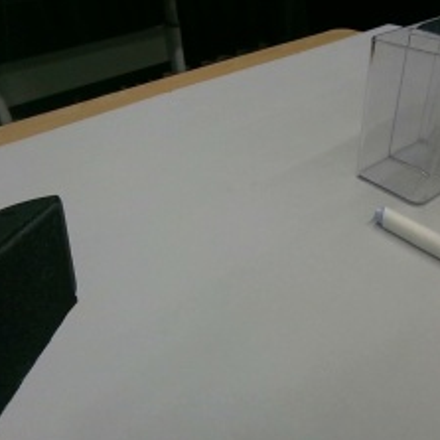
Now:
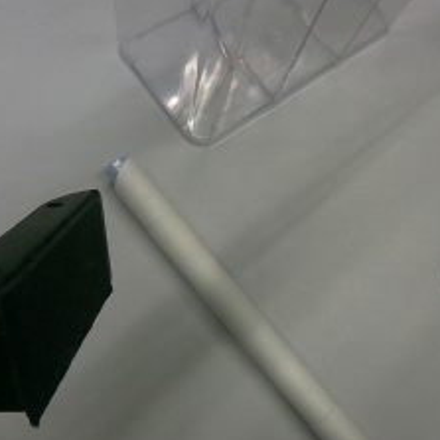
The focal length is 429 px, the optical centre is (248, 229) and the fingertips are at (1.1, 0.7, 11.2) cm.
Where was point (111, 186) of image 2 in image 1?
[378, 224]
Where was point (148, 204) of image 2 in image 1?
[407, 220]
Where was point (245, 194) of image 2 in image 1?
out of view
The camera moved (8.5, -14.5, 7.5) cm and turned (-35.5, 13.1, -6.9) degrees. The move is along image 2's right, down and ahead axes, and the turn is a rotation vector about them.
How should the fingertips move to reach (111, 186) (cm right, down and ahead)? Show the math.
In image 1: (378, 224)
Lens distortion: small
Corrected for the turn = (378, 224) rotated by (35.5, -13.1, 6.9) degrees = (308, -63)
Shift in y = -63 - 186 = -249 px
Pixels from centre = -63 - 229 = -292 px
Depth = (focal length * move down - pixels from centre * move ahead) / shift = (429 * (-14.5) - (-292) * 7.5) / (-249) = (-6220.5 - (-2190)) / (-249) = -4030.5 / (-249) = 16.2 cm
Right of the camera = (x - centre x) * depth / focal length = (111 - 248) * 16.2 / 429 = -5.2 cm
Down from the camera = (y - centre y) * depth / focal length = (186 - 229) * 16.2 / 429 = -1.6 cm
Offset = (right, down, depth) - fingertips = (-5.2, -1.6, 16.2) - (1.1, 0.7, 11.2) = (-6.3, -2.3, 5.0) cm
Between the fingers? no
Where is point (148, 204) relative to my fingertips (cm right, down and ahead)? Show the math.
In image 1: (407, 220)
Lens distortion: small
Corrected for the turn = (407, 220) rotated by (35.5, -13.1, 6.9) degrees = (340, -61)
Shift in y = -61 - 204 = -265 px
Pixels from centre = -61 - 229 = -290 px
Depth = (focal length * move down - pixels from centre * move ahead) / shift = (429 * (-14.5) - (-290) * 7.5) / (-265) = (-6220.5 - (-2175)) / (-265) = -4045.5 / (-265) = 15.3 cm
Right of the camera = (x - centre x) * depth / focal length = (148 - 248) * 15.3 / 429 = -3.6 cm
Down from the camera = (y - centre y) * depth / focal length = (204 - 229) * 15.3 / 429 = -0.9 cm
Offset = (right, down, depth) - fingertips = (-3.6, -0.9, 15.3) - (1.1, 0.7, 11.2) = (-4.7, -1.6, 4.1) cm
Between the fingers? no
